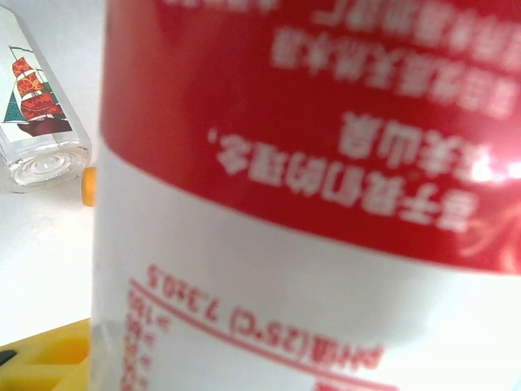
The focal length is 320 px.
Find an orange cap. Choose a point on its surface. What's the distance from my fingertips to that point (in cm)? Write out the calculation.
Where the fingertips would meet: at (266, 314), depth ≈ 9.4 cm
Orange cap: at (89, 173), depth ≈ 23.2 cm
Ahead = object depth − fingertip depth = 23.2 − 9.4 = 13.8 cm
Right of the fingertips ≈ -12.6 cm
Down from the fingertips ≈ -5.1 cm
Straight-line distance = √(ahead² + right² + down²) = √(13.8² + (-12.6)² + (-5.1)²) = 19.4 cm
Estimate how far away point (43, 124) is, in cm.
20.8
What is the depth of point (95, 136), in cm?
29.0
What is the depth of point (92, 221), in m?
0.263
